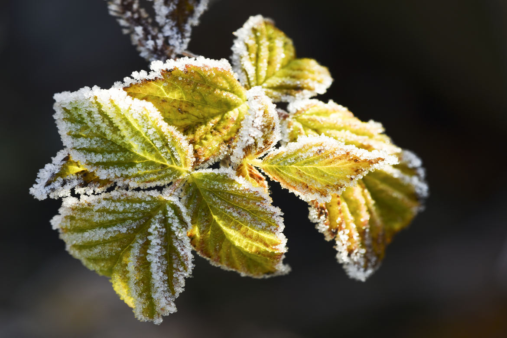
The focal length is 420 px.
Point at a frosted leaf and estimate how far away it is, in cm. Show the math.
Location: (320, 166)
Edges: (251, 163), (396, 162)
Span in pixels = √((396 − 251)² + (163 − 162)²) = 145 px
True span ≈ 3.2 cm
Depth = focal length × true span ÷ span in pixels = 420 × 3.2 ÷ 145 = 9.3 cm
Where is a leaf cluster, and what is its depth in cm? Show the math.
Location: (228, 203)
Edges: (30, 191), (417, 158)
Span in pixels = √((417 − 30)² + (191 − 158)²) = 388 px
True span ≈ 8.6 cm
Depth = focal length × true span ÷ span in pixels = 420 × 8.6 ÷ 388 = 9.3 cm
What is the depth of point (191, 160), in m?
0.09
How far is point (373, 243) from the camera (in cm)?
12.0
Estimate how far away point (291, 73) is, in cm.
11.7
